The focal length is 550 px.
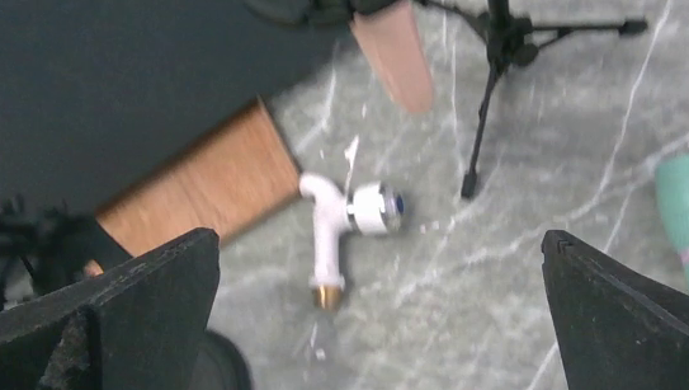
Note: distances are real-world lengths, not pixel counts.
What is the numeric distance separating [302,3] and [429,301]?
255mm

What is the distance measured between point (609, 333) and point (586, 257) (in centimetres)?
2.0

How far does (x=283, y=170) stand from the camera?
463mm

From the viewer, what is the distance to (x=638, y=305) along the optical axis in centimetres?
8.7

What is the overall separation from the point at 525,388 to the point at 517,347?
1.06 inches

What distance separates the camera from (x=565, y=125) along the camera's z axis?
413mm

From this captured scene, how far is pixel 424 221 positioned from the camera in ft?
1.40

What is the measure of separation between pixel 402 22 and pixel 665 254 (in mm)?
251

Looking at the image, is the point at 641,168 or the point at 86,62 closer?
the point at 641,168

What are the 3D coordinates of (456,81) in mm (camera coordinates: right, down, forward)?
(94, -95, 453)

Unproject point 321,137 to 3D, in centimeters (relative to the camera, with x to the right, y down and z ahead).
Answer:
(-1.8, -4.9, 47.7)

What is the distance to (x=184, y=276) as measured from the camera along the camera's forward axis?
13.1 cm

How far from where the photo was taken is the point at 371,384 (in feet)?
1.33

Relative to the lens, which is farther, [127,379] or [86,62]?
[86,62]

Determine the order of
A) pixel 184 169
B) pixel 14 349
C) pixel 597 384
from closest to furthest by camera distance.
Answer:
pixel 14 349 < pixel 597 384 < pixel 184 169

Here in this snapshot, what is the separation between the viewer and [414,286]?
16.34 inches

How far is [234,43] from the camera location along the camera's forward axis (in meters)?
0.44

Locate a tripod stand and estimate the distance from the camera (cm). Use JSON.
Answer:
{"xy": [498, 20], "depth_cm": 36.9}
